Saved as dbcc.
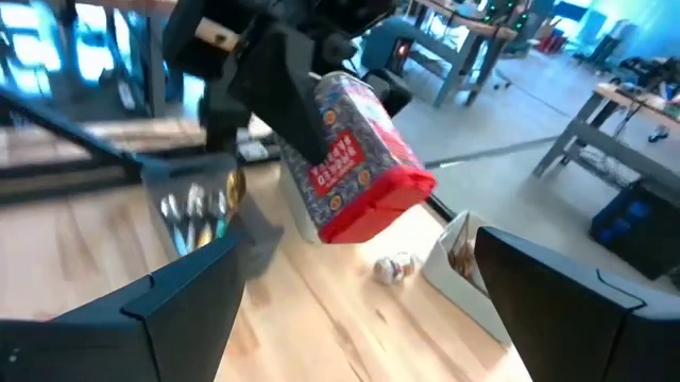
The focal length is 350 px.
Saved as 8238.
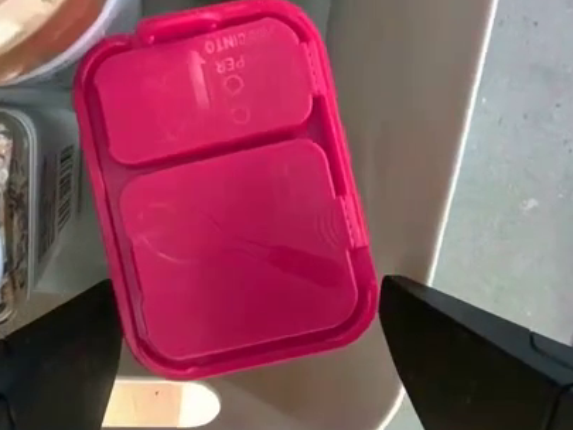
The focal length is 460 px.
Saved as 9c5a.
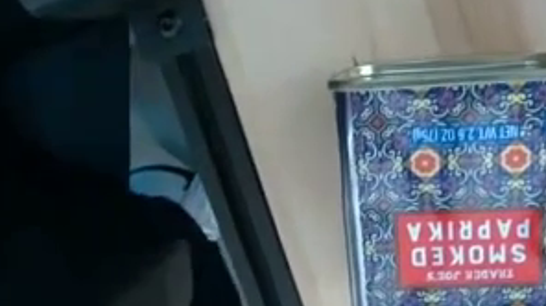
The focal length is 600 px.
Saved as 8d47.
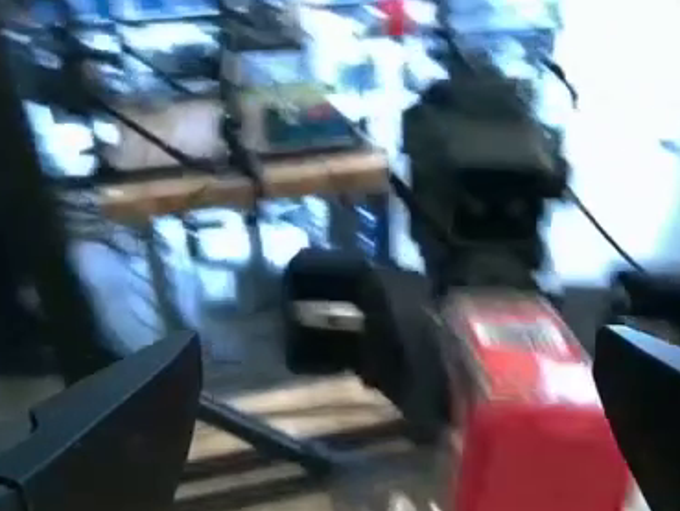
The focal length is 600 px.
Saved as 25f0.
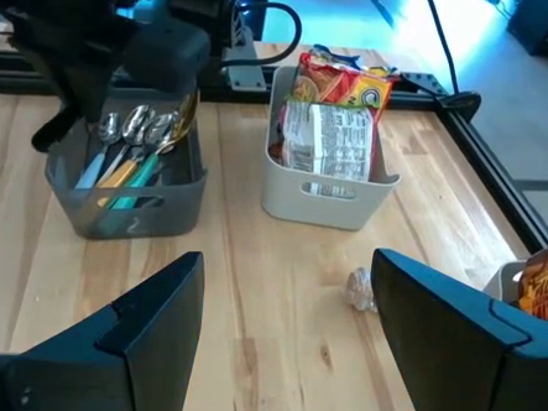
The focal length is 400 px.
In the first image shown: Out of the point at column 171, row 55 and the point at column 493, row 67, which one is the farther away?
point at column 493, row 67
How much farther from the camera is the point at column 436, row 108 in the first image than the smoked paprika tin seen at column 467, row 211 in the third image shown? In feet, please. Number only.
11.1
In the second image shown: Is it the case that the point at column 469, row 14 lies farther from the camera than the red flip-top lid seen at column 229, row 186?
yes
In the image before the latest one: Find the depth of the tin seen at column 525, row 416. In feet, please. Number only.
0.5
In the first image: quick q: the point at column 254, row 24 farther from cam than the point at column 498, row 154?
no
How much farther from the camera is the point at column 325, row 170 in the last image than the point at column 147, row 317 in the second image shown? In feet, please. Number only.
1.1
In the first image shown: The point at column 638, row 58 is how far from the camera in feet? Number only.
8.2
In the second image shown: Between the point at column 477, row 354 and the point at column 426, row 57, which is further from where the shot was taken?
point at column 426, row 57
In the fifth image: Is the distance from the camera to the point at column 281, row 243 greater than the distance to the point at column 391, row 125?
no
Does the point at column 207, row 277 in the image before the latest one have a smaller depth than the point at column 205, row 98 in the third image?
no
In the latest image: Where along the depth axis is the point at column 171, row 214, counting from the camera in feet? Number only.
1.2
